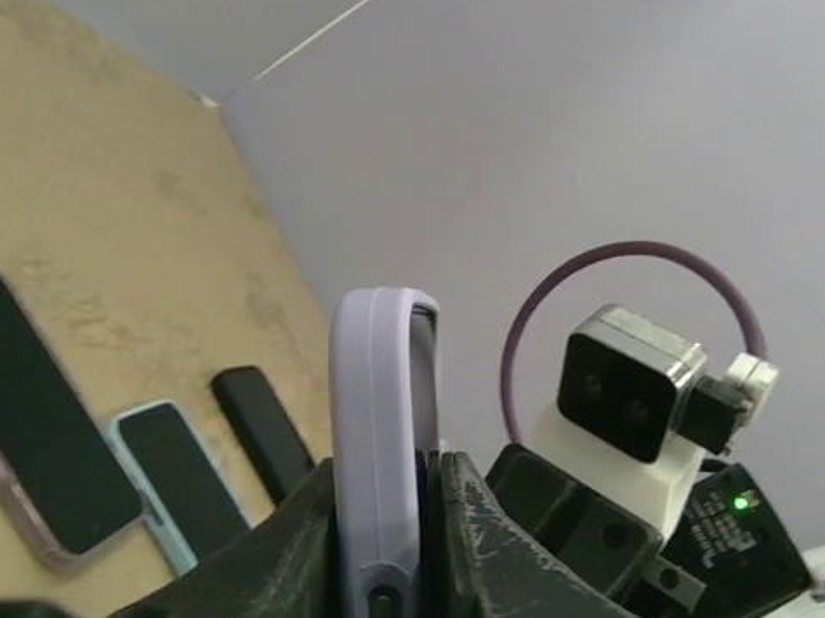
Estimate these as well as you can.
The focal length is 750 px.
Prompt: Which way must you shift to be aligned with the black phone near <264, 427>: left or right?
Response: To grasp the black phone near <264, 427>, the jaws have to slide left.

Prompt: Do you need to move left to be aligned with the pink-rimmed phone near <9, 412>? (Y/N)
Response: Y

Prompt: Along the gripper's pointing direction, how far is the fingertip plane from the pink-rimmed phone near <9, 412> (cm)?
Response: Looking down the gripper's axis, the fingertips are behind the pink-rimmed phone near <9, 412> by 11.9 centimeters.

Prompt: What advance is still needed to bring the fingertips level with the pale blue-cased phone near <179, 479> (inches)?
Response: Looking down the gripper's axis, the fingertips are behind the pale blue-cased phone near <179, 479> by 5.6 inches.

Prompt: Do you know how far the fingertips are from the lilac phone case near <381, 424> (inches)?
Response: The lilac phone case near <381, 424> sits 1.7 inches from the gripper's fingertips.

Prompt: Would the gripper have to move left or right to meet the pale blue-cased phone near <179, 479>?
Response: With the gripper as reference, the pale blue-cased phone near <179, 479> sits to the left.

